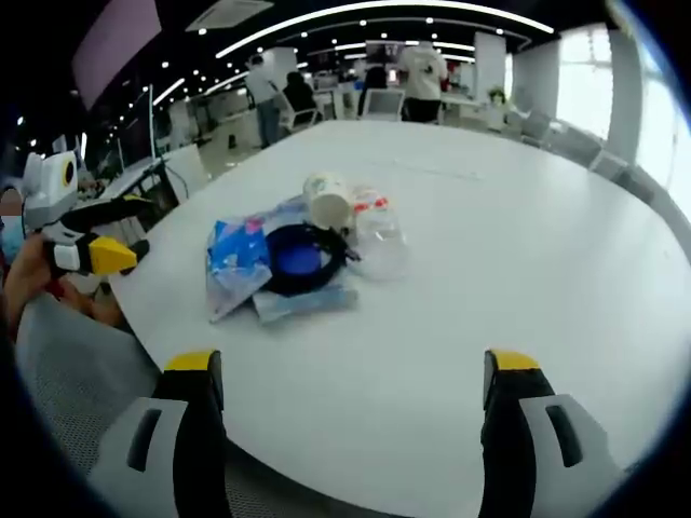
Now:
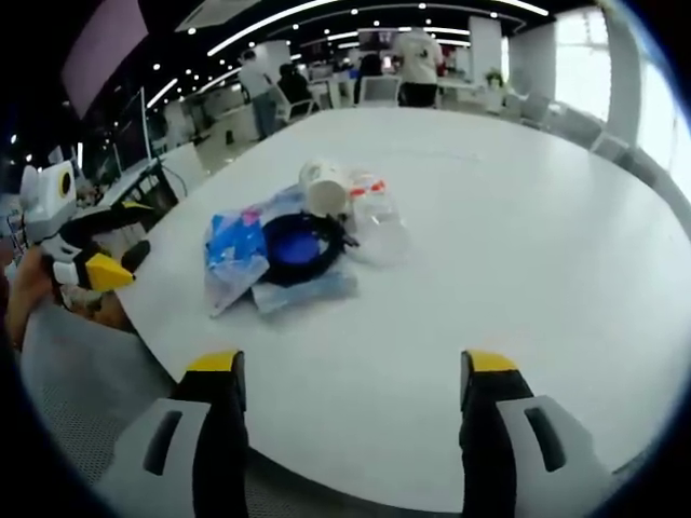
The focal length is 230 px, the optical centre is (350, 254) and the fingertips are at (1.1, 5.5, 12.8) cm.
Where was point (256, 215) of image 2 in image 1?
[259, 223]
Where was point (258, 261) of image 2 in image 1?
[261, 270]
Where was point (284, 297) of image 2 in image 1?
[286, 307]
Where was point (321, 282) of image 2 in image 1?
[322, 294]
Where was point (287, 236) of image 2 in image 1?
[289, 247]
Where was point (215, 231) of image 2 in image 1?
[217, 237]
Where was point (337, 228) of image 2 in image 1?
[339, 241]
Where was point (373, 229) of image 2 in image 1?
[375, 244]
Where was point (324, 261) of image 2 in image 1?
[325, 274]
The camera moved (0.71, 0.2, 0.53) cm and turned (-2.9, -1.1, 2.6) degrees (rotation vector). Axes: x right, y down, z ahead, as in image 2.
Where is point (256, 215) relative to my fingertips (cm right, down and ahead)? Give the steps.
Same point in image 1: (259, 223)
Lens distortion: small
With the camera's turn undone = (259, 223) rotated by (2.9, 1.1, -2.6) degrees = (262, 215)
Shift in x = 262 - 256 = 6 px, too small to triangulate
Depth by eye: about 30.2 cm
Right of the camera: about -13.2 cm
Down from the camera: about -5.6 cm
From the fingertips = (right, down, depth) - fingertips = (-13.2, -5.6, 30.2) - (1.1, 5.5, 12.8) = (-14.3, -11.1, 17.4) cm
Between the fingers? no
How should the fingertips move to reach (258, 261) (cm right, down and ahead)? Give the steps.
Same point in image 1: (261, 270)
Lens distortion: small
With the camera's turn undone = (261, 270) rotated by (2.9, 1.1, -2.6) degrees = (267, 262)
Shift in x = 267 - 258 = 9 px, too small to triangulate
Depth by eye: about 22.0 cm
Right of the camera: about -9.3 cm
Down from the camera: about 0.7 cm
From the fingertips = (right, down, depth) - fingertips = (-9.3, 0.7, 22.0) - (1.1, 5.5, 12.8) = (-10.4, -4.8, 9.2) cm
Between the fingers? no
